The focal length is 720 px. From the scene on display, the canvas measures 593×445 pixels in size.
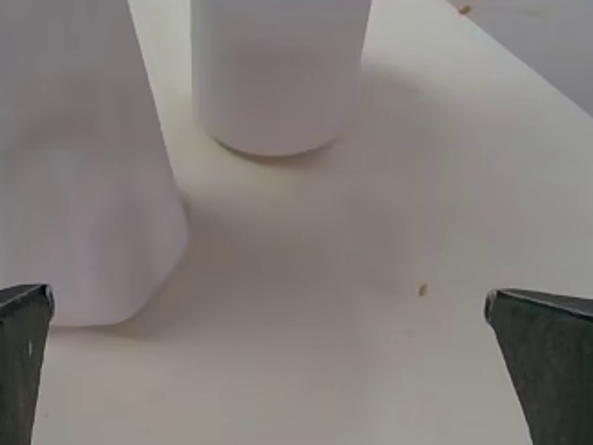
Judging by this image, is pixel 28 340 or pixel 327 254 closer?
pixel 28 340

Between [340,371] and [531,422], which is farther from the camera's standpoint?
[340,371]

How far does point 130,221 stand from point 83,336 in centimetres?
5.2

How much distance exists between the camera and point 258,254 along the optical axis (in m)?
0.283

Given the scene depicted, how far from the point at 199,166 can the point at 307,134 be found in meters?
0.048

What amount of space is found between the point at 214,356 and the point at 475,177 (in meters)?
0.147

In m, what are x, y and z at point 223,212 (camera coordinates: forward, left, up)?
(0.294, 0.030, 0.004)

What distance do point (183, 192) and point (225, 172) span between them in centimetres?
2.1

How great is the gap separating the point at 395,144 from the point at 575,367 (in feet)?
0.829

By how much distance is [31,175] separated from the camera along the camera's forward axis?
198mm

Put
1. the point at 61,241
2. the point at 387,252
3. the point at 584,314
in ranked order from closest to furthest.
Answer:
the point at 584,314 → the point at 61,241 → the point at 387,252

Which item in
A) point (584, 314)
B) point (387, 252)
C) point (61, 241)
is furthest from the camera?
point (387, 252)

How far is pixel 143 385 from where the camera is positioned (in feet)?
0.791

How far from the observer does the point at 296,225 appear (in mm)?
296

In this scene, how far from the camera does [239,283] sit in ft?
0.898

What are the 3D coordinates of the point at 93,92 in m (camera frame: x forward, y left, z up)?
(0.189, 0.054, 0.035)

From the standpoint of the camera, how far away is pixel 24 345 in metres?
0.089

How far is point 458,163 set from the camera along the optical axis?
331mm

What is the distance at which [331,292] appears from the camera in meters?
0.277

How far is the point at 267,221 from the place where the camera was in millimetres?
294

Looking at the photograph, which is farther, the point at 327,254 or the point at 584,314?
the point at 327,254

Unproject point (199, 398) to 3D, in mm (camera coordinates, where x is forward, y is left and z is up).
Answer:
(241, 33, -60)

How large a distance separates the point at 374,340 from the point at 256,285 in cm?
4.8
